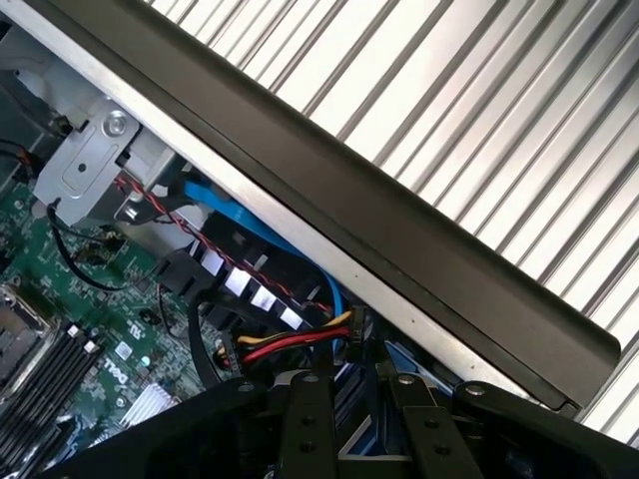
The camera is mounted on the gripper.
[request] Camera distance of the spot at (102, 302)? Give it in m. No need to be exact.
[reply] approximately 0.34 meters
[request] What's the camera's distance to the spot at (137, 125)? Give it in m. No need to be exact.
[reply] approximately 0.26 meters
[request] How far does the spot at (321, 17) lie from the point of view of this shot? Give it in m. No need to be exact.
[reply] approximately 0.36 meters
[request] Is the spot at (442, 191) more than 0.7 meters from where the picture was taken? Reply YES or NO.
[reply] NO
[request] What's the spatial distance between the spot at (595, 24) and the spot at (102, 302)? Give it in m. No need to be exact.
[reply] approximately 0.48 meters
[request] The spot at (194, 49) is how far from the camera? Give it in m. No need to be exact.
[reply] approximately 0.19 meters
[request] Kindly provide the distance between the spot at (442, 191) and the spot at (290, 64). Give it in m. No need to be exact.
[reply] approximately 0.18 meters
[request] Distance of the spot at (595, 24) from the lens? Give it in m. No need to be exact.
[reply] approximately 0.32 meters
